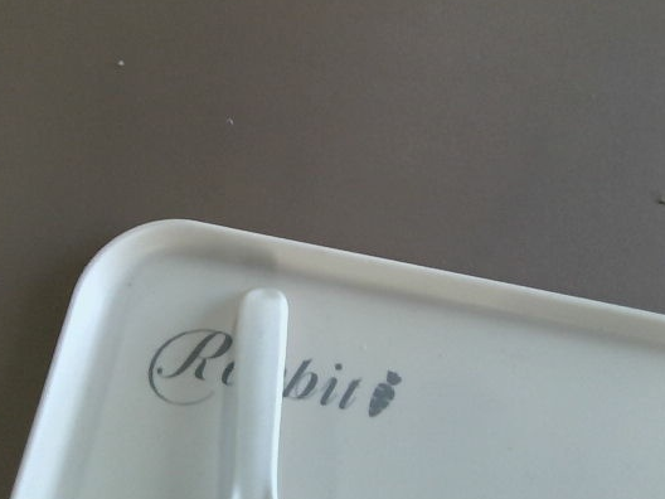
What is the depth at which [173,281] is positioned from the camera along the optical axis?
0.187 m

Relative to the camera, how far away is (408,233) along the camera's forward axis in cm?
20.0

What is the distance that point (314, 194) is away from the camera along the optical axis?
202mm

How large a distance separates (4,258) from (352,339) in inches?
4.66

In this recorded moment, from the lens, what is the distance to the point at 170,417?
0.581 feet

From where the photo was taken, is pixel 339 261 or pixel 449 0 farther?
pixel 449 0

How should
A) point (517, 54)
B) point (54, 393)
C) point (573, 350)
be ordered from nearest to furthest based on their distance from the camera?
point (54, 393), point (573, 350), point (517, 54)

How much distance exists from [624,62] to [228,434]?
0.640 ft

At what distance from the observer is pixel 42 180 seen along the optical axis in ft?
0.647

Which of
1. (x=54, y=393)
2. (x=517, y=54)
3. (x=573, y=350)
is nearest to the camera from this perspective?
(x=54, y=393)

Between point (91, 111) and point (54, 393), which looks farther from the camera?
point (91, 111)

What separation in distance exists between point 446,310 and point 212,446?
85 millimetres

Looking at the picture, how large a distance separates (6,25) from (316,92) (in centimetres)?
11.8

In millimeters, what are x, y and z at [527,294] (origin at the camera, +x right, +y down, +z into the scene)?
(62, 14, 189)

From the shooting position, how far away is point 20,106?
20.3cm

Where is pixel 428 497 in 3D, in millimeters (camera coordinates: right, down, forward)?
(29, 74, 177)

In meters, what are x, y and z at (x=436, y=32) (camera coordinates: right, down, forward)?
(0.039, -0.082, 0.221)

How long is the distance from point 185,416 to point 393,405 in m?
0.064

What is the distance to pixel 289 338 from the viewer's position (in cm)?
18.6

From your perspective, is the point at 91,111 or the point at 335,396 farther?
the point at 91,111

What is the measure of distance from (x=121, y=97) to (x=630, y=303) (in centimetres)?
19.0

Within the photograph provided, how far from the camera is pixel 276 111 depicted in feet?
0.686

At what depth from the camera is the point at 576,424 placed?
186 mm
